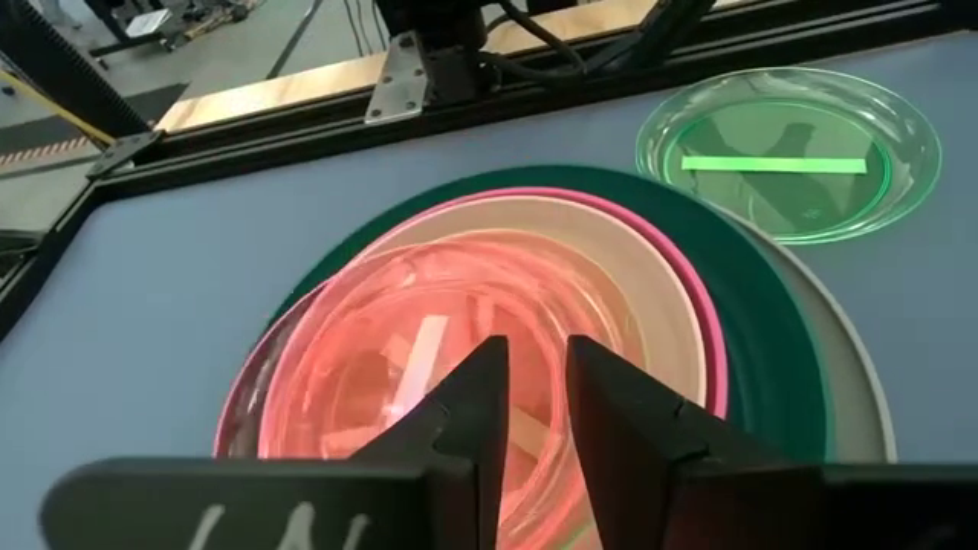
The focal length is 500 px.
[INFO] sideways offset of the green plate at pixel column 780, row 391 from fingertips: 9 cm right
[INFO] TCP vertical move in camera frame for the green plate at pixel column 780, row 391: down
